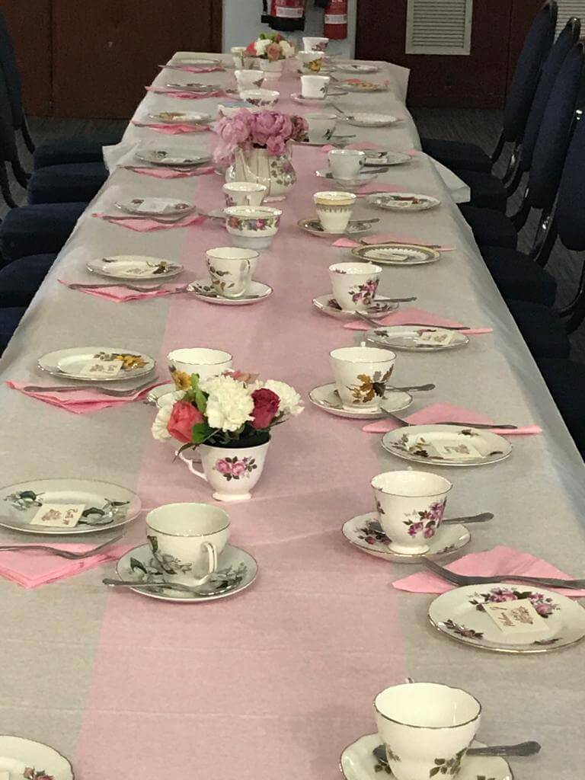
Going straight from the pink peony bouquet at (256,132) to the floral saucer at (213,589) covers 6 feet.
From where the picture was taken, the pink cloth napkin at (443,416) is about 9 feet away.
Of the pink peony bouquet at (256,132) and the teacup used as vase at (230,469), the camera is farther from the pink peony bouquet.
